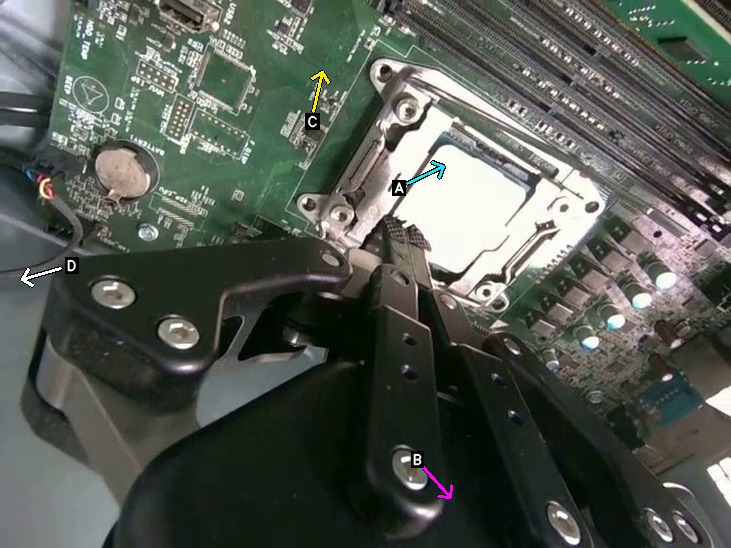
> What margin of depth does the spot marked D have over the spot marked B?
3.7in.
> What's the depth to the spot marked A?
6.3in.
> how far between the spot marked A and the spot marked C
2.0in.
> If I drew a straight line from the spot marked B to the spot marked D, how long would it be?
6.7in.
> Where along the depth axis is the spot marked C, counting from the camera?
5.9in.
